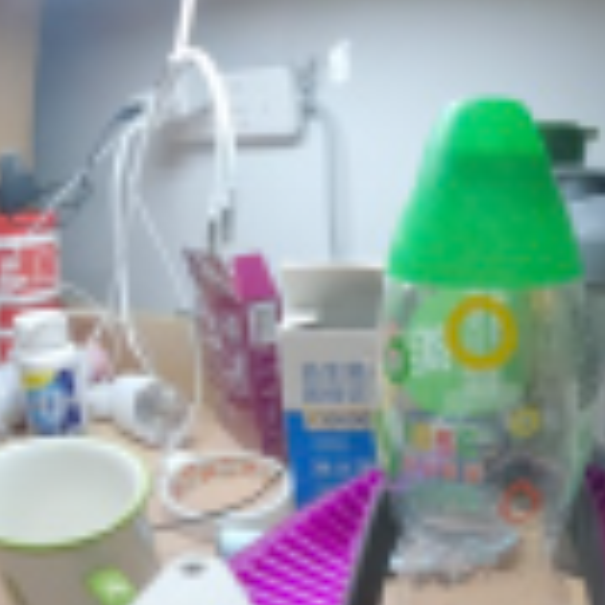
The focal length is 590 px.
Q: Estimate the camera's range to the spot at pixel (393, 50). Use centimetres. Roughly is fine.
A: 54 cm
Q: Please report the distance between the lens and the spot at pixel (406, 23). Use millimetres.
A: 528 mm
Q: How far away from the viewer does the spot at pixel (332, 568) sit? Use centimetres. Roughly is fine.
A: 10 cm
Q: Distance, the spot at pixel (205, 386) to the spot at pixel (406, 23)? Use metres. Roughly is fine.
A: 0.40 m
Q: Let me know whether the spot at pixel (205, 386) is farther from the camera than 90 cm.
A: no
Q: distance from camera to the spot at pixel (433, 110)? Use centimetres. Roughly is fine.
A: 54 cm
